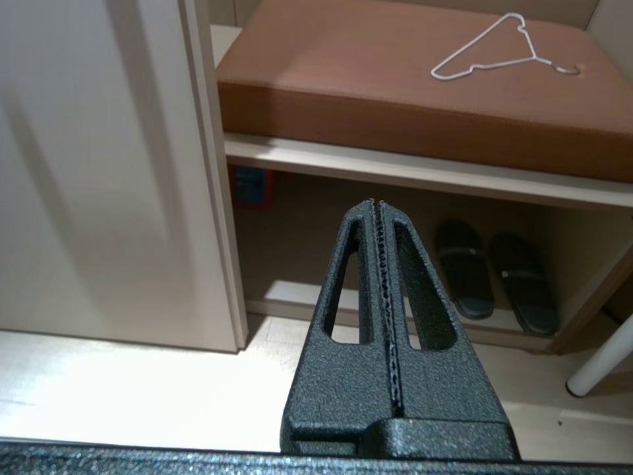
[request] Which lies at the greater depth: the spot at column 39, row 219 or the spot at column 543, row 392?
[a] the spot at column 543, row 392
[b] the spot at column 39, row 219
[reply] a
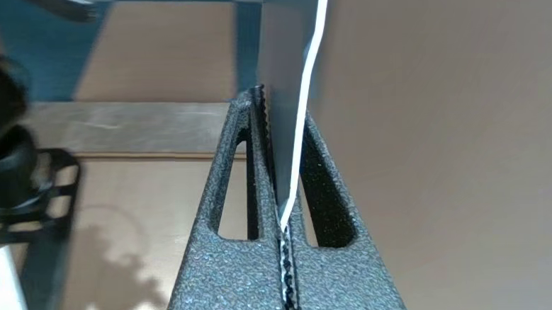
[request] Which lies at the greater depth: the spot at column 93, row 32 or the spot at column 102, row 219?
[a] the spot at column 93, row 32
[b] the spot at column 102, row 219
[reply] a
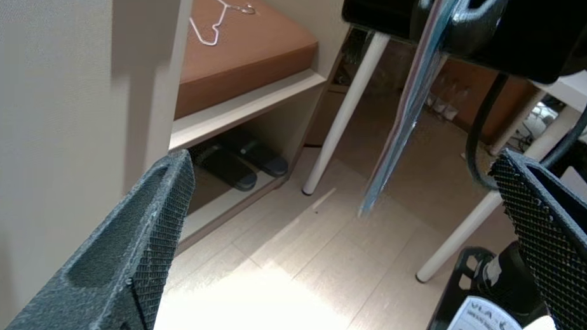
[request] Which lies at the greater depth: the spot at column 418, row 308 or the spot at column 404, row 237?
[a] the spot at column 418, row 308
[b] the spot at column 404, row 237
[reply] b
